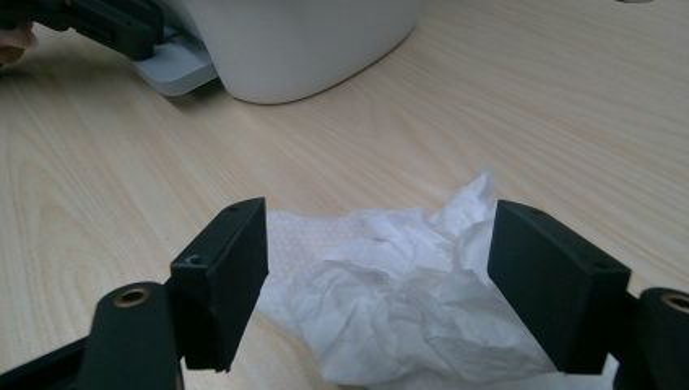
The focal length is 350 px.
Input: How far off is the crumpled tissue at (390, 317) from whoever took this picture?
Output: Around 14.6 centimeters
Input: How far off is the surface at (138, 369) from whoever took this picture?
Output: Around 4.8 centimeters
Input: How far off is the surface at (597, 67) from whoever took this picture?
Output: Around 24.2 centimeters
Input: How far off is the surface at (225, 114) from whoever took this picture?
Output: Around 22.7 centimeters
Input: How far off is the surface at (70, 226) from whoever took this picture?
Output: Around 18.0 centimeters
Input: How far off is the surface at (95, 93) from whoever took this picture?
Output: Around 24.7 centimeters
